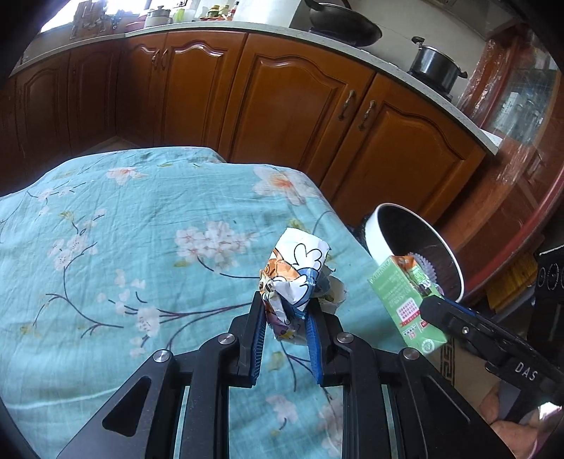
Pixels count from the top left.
- Tell me how far it is between the spot at pixel (418, 178) and the spot at pixel (418, 135). Answer in cm. Tell me briefly.
- Estimated: 14.0cm.
- Work out whether the spot at pixel (245, 71) or the spot at pixel (159, 85) is the more distant one. Tell me briefly.
- The farther one is the spot at pixel (159, 85).
- distance from the spot at pixel (347, 326) to the spot at pixel (245, 71), in cm? Tell me briefly.
- It's about 76.8cm.
- From the camera, how far is the spot at pixel (462, 293), in cm? Tell me briefly.
- Depth: 26.6cm.
- Distance of the spot at pixel (418, 178) from the lens, in cm? Tell me briefly.
- Approximately 60.2cm.
- What's the distance between the spot at pixel (159, 85) and the spot at pixel (136, 84), in cm? Tell me briefly.
- Just about 19.7cm.
- Is distance camera to the spot at pixel (418, 135) smaller than 120cm?
- Yes.
- Distance of the spot at pixel (347, 326) from camera < 8.5cm?
- No.
